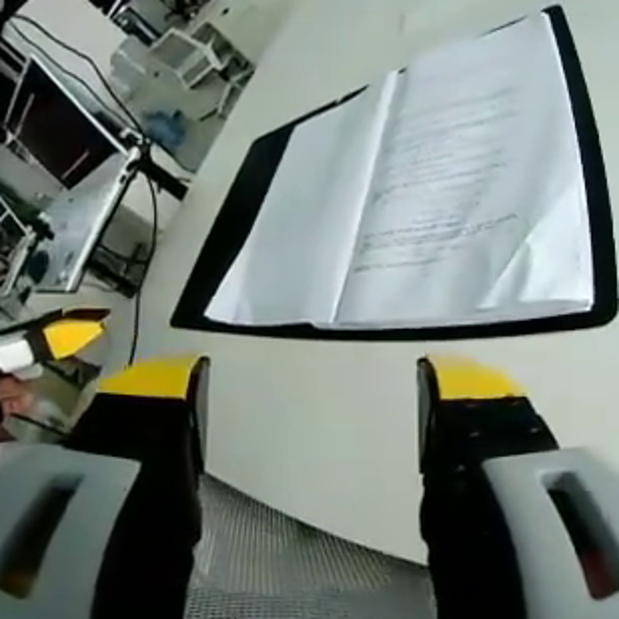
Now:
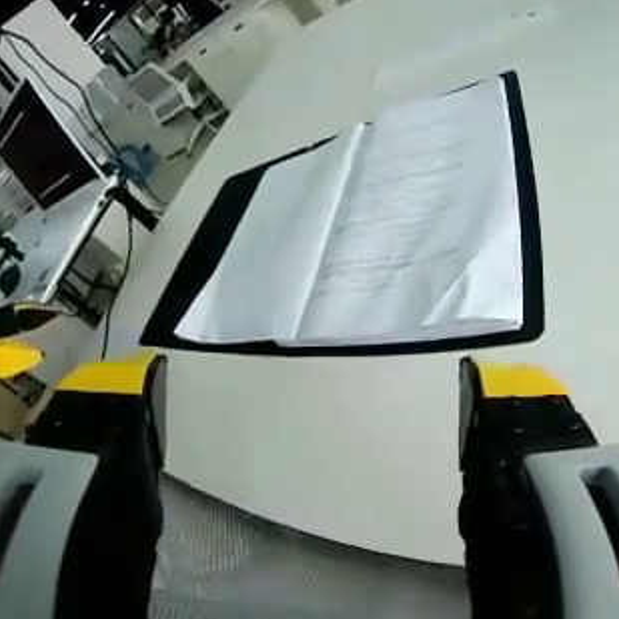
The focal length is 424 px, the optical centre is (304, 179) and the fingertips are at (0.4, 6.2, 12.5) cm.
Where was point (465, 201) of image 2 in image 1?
[519, 157]
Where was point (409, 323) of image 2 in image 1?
[465, 304]
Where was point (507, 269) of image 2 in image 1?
[574, 239]
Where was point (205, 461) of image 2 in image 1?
[241, 458]
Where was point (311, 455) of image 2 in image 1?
[355, 454]
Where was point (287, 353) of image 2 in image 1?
[324, 336]
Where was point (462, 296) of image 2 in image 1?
[524, 273]
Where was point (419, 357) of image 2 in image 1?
[476, 344]
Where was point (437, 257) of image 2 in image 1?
[492, 225]
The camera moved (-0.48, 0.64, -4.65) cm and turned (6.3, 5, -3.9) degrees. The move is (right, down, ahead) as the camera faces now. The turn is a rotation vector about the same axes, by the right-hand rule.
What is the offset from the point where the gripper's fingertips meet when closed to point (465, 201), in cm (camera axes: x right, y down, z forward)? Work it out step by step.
In image 1: (519, 157)
Lens distortion: too large to triangulate
Depth ≈ 33.4 cm
Right of the camera ≈ 13.4 cm
Down from the camera ≈ 1.8 cm
Offset = (right, down, depth) - fingertips = (13.4, 1.8, 33.4) - (0.4, 6.2, 12.5) = (13.0, -4.4, 20.9) cm
Between the fingers? no
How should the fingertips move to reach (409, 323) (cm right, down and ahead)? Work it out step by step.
In image 1: (465, 304)
Lens distortion: significant, but it mostly cancels in the depth
Corrected for the turn = (465, 304) rotated by (-6.3, -5, 3.9) degrees = (419, 362)
Parallax in y = 362 - 323 = 39 px
Pixels from centre = 362 - 179 = 183 px
Depth = (focal length * move down - pixels from centre * move ahead) / parallax = (424 * 0.64 - 183 * (-4.65)) / 39 = (271.36 - (-850.95)) / 39 = 1122.31 / 39 = 28.8 cm
Right of the camera ≈ 7.6 cm
Down from the camera ≈ 10.4 cm
Offset = (right, down, depth) - fingertips = (7.6, 10.4, 28.8) - (0.4, 6.2, 12.5) = (7.2, 4.2, 16.3) cm
Between the fingers? no
